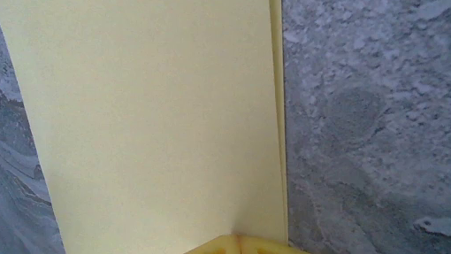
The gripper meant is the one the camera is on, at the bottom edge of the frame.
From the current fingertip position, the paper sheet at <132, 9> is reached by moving 2.9 cm left, 6.0 cm up and 2.0 cm forward.
